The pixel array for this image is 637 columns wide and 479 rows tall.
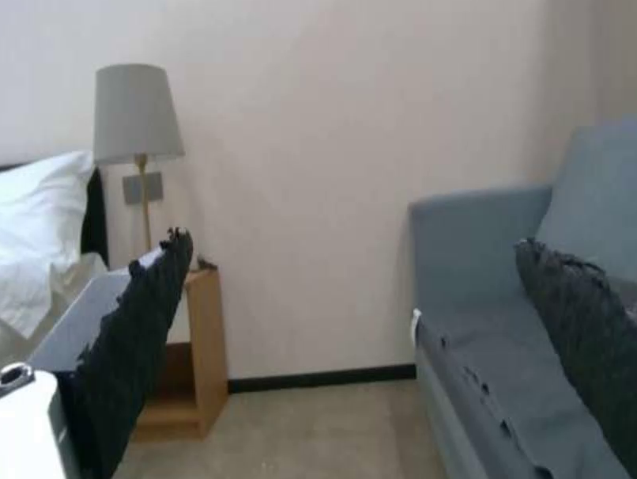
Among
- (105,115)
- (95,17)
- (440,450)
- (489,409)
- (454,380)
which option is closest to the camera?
(489,409)

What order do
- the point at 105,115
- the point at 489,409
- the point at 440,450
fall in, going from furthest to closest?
the point at 105,115 → the point at 440,450 → the point at 489,409

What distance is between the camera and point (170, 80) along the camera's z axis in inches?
64.61

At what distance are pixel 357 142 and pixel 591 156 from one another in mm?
807

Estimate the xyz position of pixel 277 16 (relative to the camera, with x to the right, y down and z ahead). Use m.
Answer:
(-0.169, -0.683, 1.585)

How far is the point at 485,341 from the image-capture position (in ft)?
3.157

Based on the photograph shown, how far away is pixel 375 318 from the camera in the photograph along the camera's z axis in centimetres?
164.9

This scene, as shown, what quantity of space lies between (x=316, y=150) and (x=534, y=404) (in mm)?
1143

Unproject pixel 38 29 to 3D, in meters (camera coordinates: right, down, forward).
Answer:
(-1.198, -0.672, 1.656)

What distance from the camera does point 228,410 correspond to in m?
1.574

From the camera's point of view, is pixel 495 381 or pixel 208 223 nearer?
pixel 495 381

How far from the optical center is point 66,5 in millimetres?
1637

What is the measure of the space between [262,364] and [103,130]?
931 mm

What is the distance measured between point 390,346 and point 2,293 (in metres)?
1.339

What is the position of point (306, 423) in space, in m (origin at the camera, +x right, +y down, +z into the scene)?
(-0.045, 0.511, 1.423)

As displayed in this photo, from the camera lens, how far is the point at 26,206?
1447 mm

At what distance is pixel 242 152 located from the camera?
164.8 cm

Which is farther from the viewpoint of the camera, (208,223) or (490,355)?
(208,223)

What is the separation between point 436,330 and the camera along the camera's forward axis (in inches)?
42.14

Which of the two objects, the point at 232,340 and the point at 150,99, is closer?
the point at 150,99

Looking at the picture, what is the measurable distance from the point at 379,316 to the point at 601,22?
1.202 metres

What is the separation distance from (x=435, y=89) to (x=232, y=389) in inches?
50.70

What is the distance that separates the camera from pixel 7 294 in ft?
3.499
